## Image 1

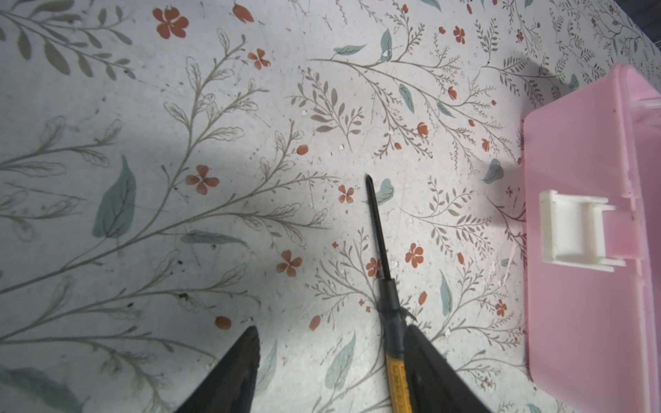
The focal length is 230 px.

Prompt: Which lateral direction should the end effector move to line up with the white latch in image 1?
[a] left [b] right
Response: [b]

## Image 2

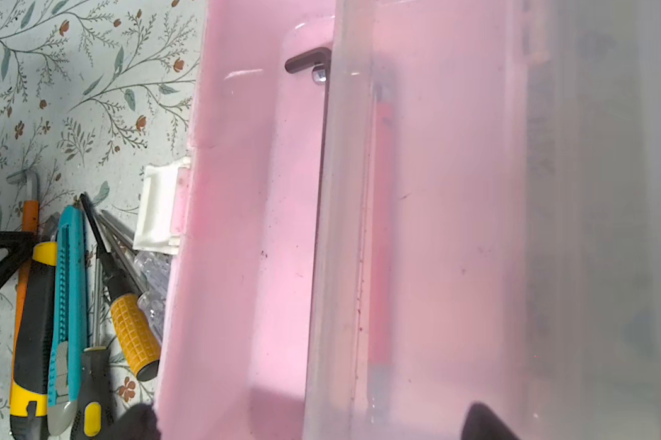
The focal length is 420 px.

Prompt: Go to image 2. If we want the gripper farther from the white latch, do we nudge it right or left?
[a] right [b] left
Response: [a]

